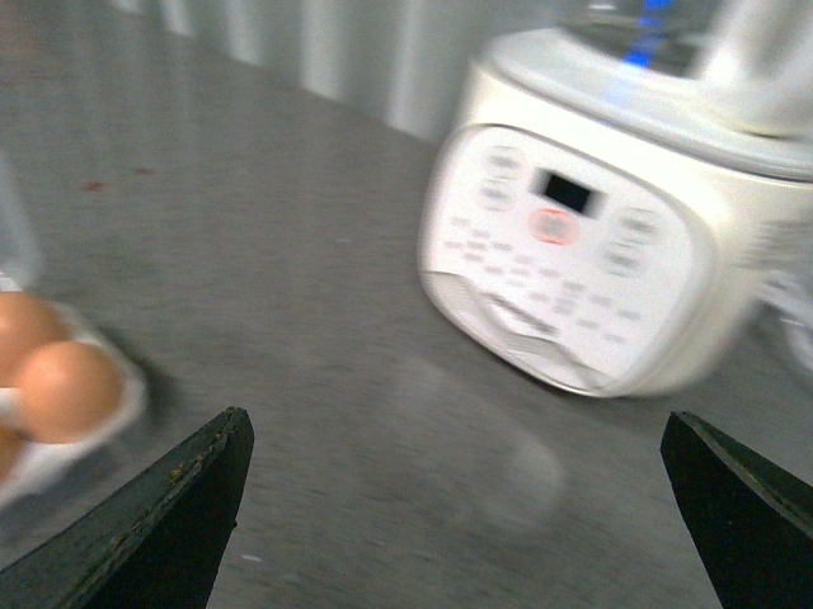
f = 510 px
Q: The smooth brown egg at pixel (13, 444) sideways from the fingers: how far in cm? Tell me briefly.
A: Probably 17.5 cm to the left.
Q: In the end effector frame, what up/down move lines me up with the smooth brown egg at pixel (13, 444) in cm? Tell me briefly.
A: About 8.6 cm down.
